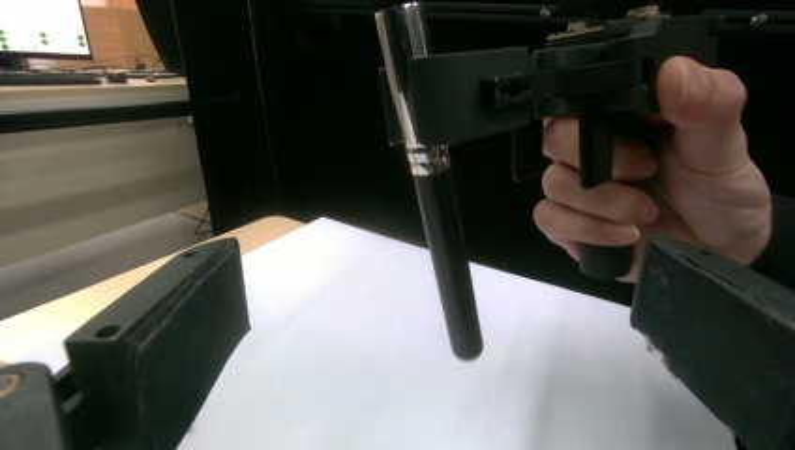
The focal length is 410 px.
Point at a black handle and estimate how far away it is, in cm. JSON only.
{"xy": [434, 186], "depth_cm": 12.4}
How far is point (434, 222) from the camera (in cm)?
12.9
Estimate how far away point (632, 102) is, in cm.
12.3
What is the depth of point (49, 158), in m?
1.222
